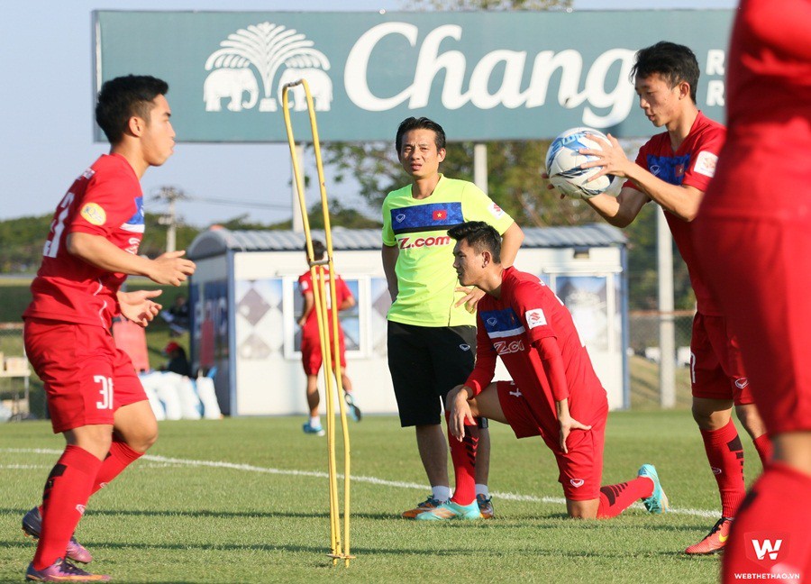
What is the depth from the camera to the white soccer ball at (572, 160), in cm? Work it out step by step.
Edge pixels: (580, 126), (580, 198)
Real span across the line of sight: about 30.5 cm
Span in the image = 198 - 126 = 72 px
Focal length: about 2510 px
Depth = focal length * real span / span in the image = 2510 * 30.5 / 72 = 1063.3 cm
